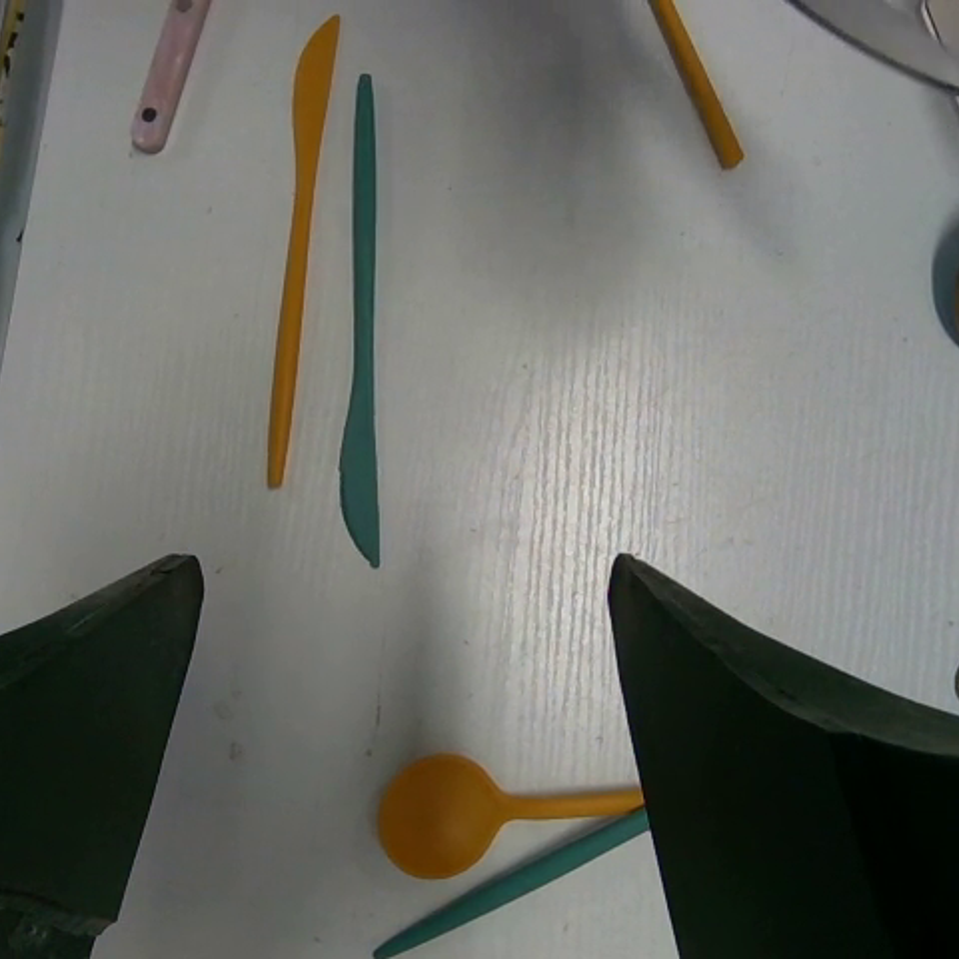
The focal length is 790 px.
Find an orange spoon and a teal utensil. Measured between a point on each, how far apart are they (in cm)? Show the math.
Orange spoon: pixel (442, 814), depth ≈ 26.9 cm
Teal utensil: pixel (358, 460), depth ≈ 29.2 cm
Offset across the image ≈ 12.7 cm
Depth offset = 29.2 - 26.9 = 2.3 cm
Distance = √(offset across the image² + depth offset²) = √(12.7² + 2.3²) = 12.9 cm
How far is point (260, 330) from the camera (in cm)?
29.6
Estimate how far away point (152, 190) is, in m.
0.30
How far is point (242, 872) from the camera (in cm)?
27.6
